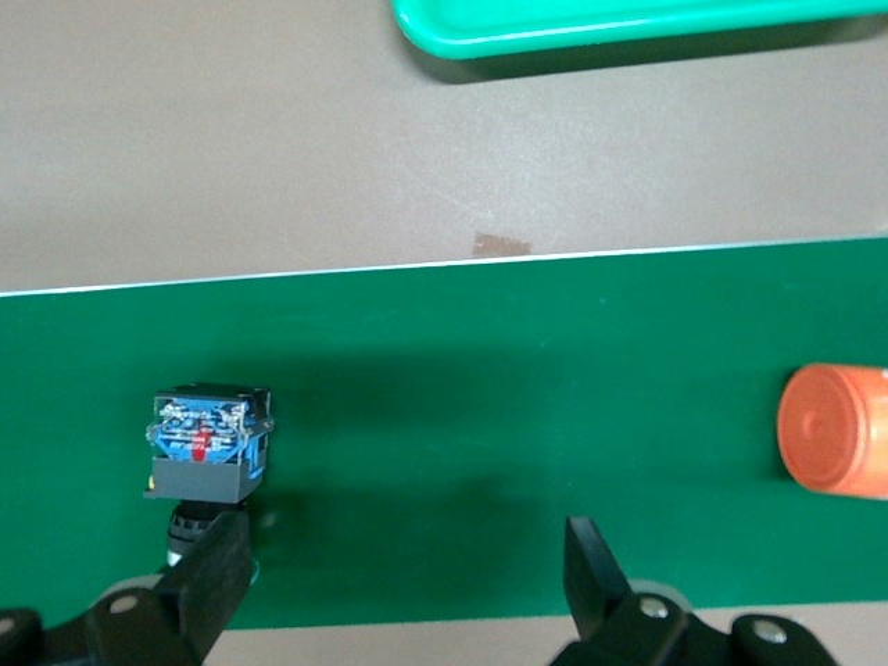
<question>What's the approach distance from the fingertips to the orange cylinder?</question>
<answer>0.8in</answer>
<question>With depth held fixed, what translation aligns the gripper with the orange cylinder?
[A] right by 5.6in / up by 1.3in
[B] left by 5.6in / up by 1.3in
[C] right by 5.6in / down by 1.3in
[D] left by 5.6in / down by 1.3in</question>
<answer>A</answer>
